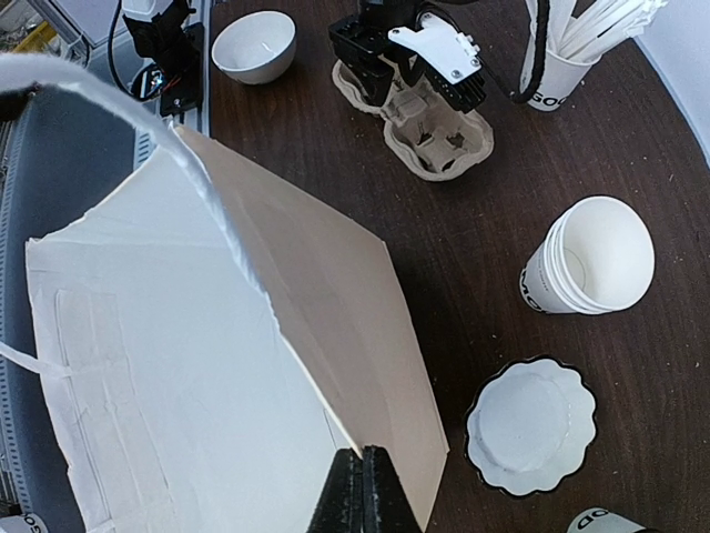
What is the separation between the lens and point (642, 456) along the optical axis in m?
0.315

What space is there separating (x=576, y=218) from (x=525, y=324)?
0.485 feet

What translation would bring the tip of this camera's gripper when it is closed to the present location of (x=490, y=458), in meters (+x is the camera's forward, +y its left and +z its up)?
(0.240, -0.131, -0.143)

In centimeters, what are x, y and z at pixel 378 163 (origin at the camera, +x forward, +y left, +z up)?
(42.7, -2.1, 11.5)

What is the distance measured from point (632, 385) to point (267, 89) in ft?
1.951

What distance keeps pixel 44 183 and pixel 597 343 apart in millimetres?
850

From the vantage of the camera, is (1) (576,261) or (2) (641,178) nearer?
(1) (576,261)

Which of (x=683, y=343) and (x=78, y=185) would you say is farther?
(x=78, y=185)

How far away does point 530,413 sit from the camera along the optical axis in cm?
33.8

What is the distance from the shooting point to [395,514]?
6.2 cm

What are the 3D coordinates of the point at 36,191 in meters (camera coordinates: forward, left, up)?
(0.481, 0.569, 0.126)

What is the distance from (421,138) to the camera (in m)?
0.413

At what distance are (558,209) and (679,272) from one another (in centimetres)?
19.3

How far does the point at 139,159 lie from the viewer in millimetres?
463

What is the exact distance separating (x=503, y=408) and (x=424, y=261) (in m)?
0.174

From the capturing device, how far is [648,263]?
0.234m

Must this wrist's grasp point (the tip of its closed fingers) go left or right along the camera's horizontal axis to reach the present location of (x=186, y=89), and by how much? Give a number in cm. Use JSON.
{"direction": "left", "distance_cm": 26.0}

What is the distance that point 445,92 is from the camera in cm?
28.9

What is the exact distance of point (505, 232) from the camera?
394 mm

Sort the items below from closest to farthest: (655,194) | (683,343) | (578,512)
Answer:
(578,512) < (683,343) < (655,194)

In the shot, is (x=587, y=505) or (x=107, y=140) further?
(x=107, y=140)

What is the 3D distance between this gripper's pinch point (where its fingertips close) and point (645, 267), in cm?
26.9

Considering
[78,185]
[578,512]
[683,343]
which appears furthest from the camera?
[78,185]

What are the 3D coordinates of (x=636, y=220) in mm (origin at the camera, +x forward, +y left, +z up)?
(241, -218, 34)

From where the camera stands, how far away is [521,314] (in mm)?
372

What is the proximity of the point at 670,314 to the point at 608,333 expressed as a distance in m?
0.102

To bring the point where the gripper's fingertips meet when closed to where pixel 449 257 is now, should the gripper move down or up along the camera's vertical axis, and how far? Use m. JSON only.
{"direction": "up", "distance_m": 0.062}
